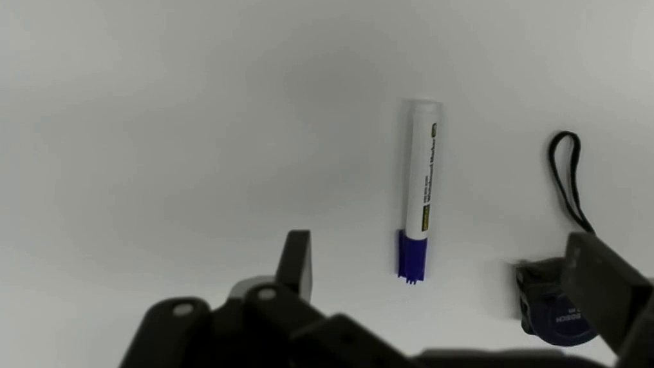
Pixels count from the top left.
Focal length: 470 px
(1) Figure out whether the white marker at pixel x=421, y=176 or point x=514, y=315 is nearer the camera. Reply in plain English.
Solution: Of point x=514, y=315 and the white marker at pixel x=421, y=176, the one in front from the camera's view is the white marker at pixel x=421, y=176.
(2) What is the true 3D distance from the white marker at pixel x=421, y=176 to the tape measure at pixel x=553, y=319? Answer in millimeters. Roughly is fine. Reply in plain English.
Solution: Between the white marker at pixel x=421, y=176 and the tape measure at pixel x=553, y=319, the distance is 145 millimeters.
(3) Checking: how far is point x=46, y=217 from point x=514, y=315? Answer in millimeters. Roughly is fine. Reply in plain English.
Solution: Point x=46, y=217 and point x=514, y=315 are 348 millimeters apart.
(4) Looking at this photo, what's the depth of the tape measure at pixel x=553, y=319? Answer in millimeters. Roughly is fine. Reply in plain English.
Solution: In this image, the depth of the tape measure at pixel x=553, y=319 is roughly 328 millimeters.
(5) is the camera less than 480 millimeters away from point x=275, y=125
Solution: Yep
